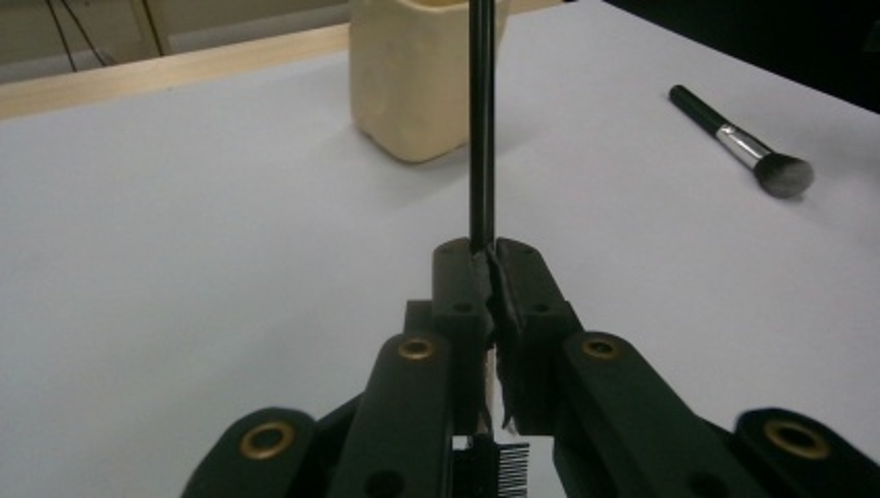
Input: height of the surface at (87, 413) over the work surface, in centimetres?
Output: ~0.0 cm
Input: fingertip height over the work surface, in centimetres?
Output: ~11.0 cm
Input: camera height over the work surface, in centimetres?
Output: ~19.4 cm
